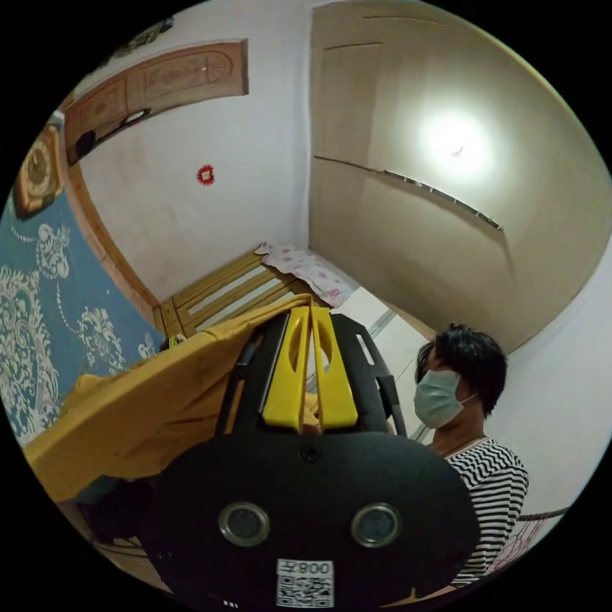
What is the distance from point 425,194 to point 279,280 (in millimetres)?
2453

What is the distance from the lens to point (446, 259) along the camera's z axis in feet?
6.438

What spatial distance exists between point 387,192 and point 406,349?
2128mm

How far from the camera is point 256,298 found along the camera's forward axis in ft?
9.193

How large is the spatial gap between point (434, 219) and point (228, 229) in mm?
3037

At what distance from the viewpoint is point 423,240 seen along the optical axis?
6.922 feet

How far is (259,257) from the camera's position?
3.262 metres

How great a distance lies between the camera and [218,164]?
2001mm

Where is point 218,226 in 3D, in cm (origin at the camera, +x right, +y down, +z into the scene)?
(-139.5, -128.6, 264.6)

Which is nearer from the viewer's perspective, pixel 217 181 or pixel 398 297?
pixel 217 181

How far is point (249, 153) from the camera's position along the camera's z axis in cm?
214.3

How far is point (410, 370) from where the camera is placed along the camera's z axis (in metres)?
1.963

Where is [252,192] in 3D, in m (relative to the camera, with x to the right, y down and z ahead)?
(-0.872, -1.839, 2.632)

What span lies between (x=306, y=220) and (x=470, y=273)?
10.435ft

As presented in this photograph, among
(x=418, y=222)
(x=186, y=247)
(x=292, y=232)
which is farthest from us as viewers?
(x=292, y=232)

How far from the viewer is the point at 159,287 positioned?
8.295 feet

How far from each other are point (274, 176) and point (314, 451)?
346.8 cm

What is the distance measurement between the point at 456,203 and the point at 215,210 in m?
3.239

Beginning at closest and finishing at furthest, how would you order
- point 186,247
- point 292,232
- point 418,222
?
point 418,222 → point 186,247 → point 292,232

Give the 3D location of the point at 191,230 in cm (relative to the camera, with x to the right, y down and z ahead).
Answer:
(-173.4, -116.1, 237.9)

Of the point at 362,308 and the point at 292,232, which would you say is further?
the point at 292,232

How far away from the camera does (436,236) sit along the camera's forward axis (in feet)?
6.343

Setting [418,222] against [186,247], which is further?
[186,247]
